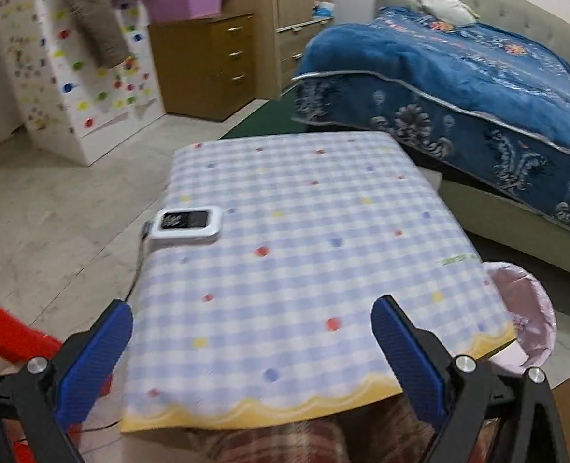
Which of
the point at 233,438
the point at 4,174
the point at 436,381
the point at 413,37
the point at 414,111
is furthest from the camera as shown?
the point at 4,174

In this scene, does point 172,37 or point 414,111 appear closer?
point 414,111

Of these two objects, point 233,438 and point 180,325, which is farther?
point 180,325

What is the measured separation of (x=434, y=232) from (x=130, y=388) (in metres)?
0.43

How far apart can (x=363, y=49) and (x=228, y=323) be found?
62.0 centimetres

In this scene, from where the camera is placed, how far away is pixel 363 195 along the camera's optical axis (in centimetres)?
45.4

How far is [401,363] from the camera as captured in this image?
87 mm

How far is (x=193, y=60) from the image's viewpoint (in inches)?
51.13

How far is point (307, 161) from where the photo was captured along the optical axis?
0.52m

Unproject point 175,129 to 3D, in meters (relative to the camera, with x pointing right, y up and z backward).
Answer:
(-0.599, 0.567, -1.504)

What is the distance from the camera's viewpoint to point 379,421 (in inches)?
10.64

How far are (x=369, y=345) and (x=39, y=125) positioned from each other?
1964 millimetres

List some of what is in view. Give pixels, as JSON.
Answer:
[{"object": "cable", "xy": [141, 259]}, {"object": "pink bag", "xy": [528, 315]}]

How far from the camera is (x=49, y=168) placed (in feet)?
4.27

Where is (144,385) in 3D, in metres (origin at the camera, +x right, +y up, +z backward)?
(-0.137, -0.158, -0.248)

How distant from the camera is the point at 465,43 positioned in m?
1.24

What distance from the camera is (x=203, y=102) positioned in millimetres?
1477

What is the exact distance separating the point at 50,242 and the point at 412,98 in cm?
133.8
